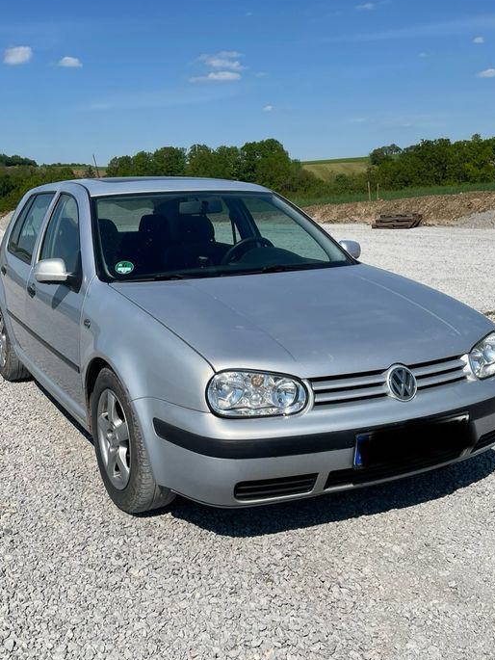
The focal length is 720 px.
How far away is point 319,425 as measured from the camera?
113 inches

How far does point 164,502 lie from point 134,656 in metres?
0.90

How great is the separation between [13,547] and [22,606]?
0.51 m

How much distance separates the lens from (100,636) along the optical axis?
2.63m

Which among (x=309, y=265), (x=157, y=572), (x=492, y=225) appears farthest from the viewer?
(x=492, y=225)

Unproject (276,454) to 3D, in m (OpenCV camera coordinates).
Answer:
(0.11, 0.49, 2.84)

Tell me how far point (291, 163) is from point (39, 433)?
68655 mm

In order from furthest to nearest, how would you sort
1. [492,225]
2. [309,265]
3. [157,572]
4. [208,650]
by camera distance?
[492,225]
[309,265]
[157,572]
[208,650]

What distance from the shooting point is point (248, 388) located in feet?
9.53

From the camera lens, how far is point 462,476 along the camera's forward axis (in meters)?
3.96

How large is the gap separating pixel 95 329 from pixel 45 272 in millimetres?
577

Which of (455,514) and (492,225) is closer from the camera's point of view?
(455,514)

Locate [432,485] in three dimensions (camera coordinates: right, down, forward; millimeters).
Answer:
(978, 819, 3856)

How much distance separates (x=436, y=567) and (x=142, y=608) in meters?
1.24

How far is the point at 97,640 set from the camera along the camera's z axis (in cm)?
260

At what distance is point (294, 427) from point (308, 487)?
0.96 feet

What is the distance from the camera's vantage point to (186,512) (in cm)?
358

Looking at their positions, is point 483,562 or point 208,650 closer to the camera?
point 208,650

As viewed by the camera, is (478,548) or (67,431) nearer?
(478,548)

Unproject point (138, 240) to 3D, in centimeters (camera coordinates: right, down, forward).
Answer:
(-64, -52, 420)

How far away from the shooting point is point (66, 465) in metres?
4.19

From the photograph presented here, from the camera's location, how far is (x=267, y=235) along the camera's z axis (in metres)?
4.64

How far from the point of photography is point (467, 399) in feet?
10.5
